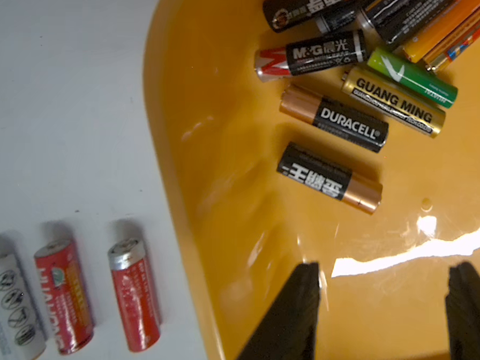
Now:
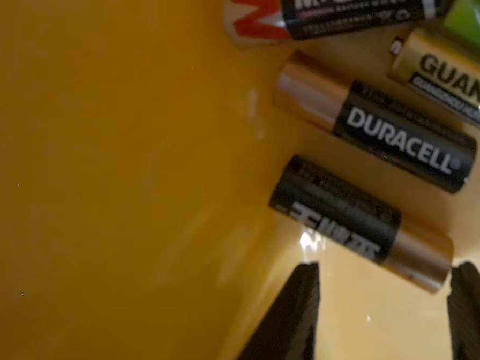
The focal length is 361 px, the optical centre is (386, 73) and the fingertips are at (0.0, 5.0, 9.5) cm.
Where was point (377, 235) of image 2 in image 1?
[340, 179]
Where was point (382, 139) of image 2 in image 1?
[339, 123]
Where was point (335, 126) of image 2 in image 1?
[314, 119]
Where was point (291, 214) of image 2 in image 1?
[290, 171]
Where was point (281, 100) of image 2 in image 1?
[284, 108]
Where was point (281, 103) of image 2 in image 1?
[284, 109]
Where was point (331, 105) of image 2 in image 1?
[312, 108]
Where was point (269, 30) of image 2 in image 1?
[280, 70]
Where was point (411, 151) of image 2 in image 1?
[354, 128]
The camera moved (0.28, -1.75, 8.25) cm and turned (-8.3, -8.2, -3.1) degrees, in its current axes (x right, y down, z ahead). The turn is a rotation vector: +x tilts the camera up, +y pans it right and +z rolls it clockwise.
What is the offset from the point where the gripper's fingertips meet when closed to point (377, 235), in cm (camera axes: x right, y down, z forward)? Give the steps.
Same point in image 1: (340, 179)
Lens distortion: small
With the camera's turn undone = (340, 179) rotated by (8.3, 8.2, 3.1) degrees = (389, 122)
Shift in y = 122 − 235 = -113 px
Pixels from centre = 122 − 73 = 49 px
Depth = (focal length × move down − pixels from centre × move ahead) ÷ shift = (361 × (-1.75) − 49 × 8.25) ÷ (-113) = (-631.75 − 404.25) ÷ (-113) = -1036 ÷ (-113) = 9.2 cm
Right of the camera ≈ -0.2 cm
Down from the camera ≈ 3.9 cm
Offset = (right, down, depth) − fingertips = (-0.2, 3.9, 9.2) − (0.0, 5.0, 9.5) = (-0.2, -1.1, -0.3) cm
Between the fingers? maybe
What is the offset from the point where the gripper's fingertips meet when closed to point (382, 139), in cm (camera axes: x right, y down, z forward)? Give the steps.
Same point in image 1: (339, 123)
Lens distortion: small
With the camera's turn undone = (339, 123) rotated by (8.3, 8.2, 3.1) degrees = (390, 69)
Shift in y = 69 − 139 = -70 px
Pixels from centre = 69 − 73 = -4 px
Depth = (focal length × move down − pixels from centre × move ahead) ÷ shift = (361 × (-1.75) − (-4) × 8.25) ÷ (-70) = (-631.75 − (-33)) ÷ (-70) = -598.75 ÷ (-70) = 8.6 cm
Right of the camera = (x − centre x) × depth ÷ focal length = (382 − 386) × 8.6 ÷ 361 = -0.1 cm
Down from the camera = (y − centre y) × depth ÷ focal length = (139 − 73) × 8.6 ÷ 361 = 1.6 cm
Offset = (right, down, depth) − fingertips = (-0.1, 1.6, 8.6) − (0.0, 5.0, 9.5) = (-0.1, -3.4, -0.9) cm
Between the fingers? no
